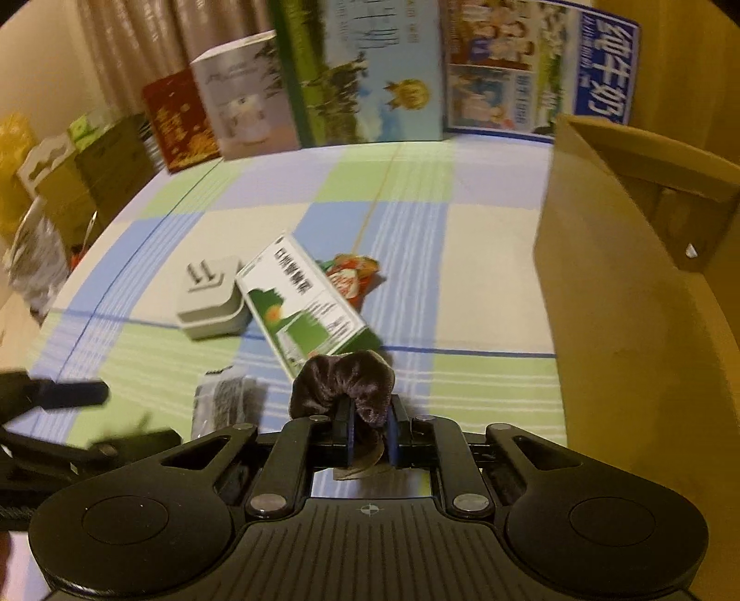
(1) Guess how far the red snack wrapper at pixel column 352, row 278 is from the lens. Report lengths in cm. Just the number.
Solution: 25.0
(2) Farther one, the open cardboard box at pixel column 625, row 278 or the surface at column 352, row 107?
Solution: surface at column 352, row 107
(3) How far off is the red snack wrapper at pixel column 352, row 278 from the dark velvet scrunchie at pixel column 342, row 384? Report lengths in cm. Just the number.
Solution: 12.6
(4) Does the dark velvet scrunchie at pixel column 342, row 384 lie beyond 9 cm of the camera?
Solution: yes
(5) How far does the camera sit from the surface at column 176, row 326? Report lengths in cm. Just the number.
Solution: 26.7
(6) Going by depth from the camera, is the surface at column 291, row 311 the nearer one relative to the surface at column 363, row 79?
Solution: yes
